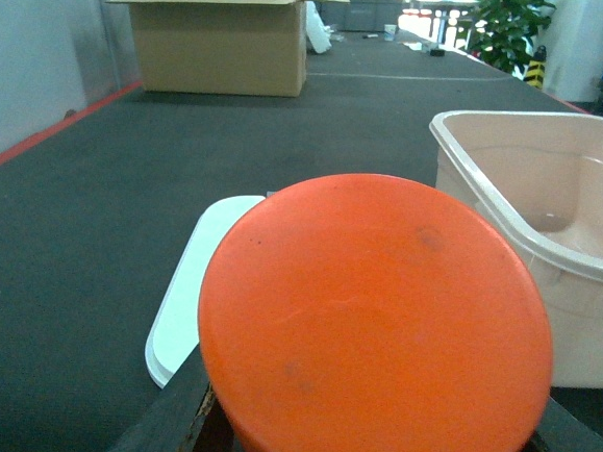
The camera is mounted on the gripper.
Looking through the camera, the orange disc @ 376,322 is about 6 centimetres away.
Of the spot at 326,216 and the spot at 69,392, nearest the camera position is the spot at 326,216.
The z-distance from the camera to the spot at 302,86 is 134 centimetres.
Given the spot at 92,269 and the spot at 456,203, the farther one from the lens is the spot at 92,269.
The camera is separated from the spot at 29,158 by 78 centimetres.
As the crow flies, the spot at 68,244 to the spot at 92,269 is 8 centimetres.
The distance separating the orange disc @ 376,322 and the spot at 302,86 is roughly 136 centimetres.
The distance of the spot at 69,392 from the spot at 29,158 is about 60 centimetres.
